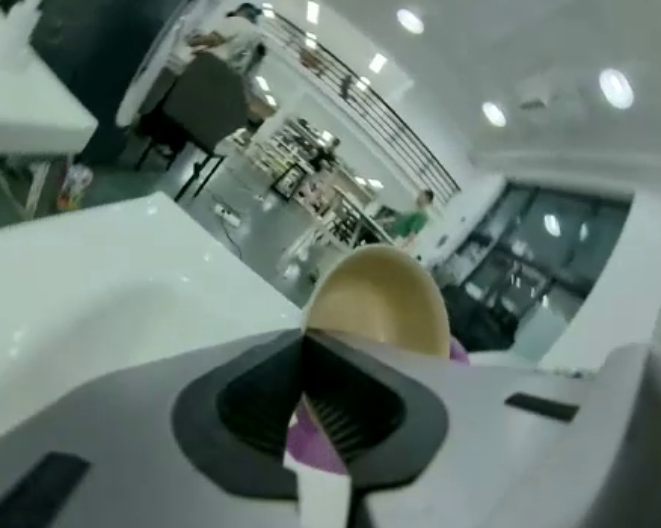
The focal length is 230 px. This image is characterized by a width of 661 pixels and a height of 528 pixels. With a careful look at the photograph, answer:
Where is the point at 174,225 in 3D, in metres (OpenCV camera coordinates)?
(-0.211, -0.046, 0.263)

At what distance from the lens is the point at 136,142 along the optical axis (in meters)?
1.102

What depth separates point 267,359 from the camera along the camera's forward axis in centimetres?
8.6

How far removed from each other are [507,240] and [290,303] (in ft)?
18.674

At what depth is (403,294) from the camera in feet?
0.539

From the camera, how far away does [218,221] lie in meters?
1.468

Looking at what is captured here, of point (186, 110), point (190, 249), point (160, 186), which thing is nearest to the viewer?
point (190, 249)

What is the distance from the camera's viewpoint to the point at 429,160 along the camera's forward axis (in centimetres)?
562.8

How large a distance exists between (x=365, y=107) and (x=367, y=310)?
20.536 feet

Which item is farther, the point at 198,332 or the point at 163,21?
the point at 163,21

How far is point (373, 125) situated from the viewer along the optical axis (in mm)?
5133

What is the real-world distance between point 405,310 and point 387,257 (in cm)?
4.7

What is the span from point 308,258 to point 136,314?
226.5cm

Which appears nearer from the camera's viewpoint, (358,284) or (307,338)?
(307,338)

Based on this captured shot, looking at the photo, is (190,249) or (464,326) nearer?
(190,249)

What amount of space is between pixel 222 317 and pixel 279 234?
2.140 metres

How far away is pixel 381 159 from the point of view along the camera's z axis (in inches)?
215.02

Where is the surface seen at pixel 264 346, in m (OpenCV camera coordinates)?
(-0.027, 0.036, 0.096)

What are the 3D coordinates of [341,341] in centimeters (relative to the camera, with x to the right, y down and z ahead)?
(0.5, 3.6, 10.5)

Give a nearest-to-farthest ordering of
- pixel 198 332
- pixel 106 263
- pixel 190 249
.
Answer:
pixel 106 263 → pixel 198 332 → pixel 190 249

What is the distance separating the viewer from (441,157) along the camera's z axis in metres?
5.630

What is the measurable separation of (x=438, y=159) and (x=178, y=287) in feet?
22.632

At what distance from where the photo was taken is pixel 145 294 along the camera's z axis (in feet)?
0.599
